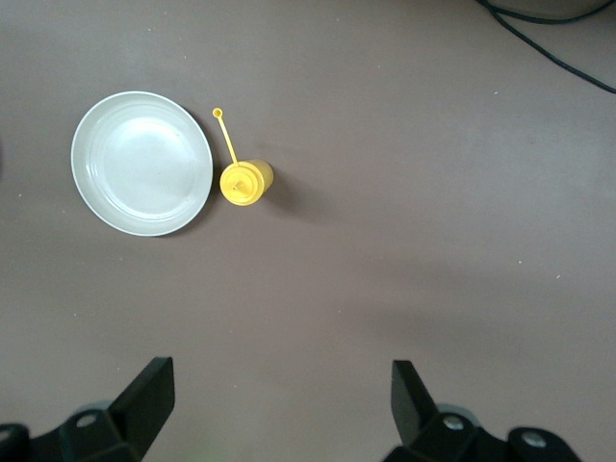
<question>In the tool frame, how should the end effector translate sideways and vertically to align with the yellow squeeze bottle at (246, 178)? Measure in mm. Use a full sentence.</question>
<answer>It's 54 mm left and 89 mm up in the gripper's frame.</answer>
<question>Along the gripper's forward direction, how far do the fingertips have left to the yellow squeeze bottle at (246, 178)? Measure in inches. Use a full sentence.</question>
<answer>The forward distance from the fingertips along the tool axis to the yellow squeeze bottle at (246, 178) is 9.5 in.</answer>
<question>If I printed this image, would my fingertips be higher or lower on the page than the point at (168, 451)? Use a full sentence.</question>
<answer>The fingertips are higher in the image.</answer>
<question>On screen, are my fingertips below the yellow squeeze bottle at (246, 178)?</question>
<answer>Yes.</answer>
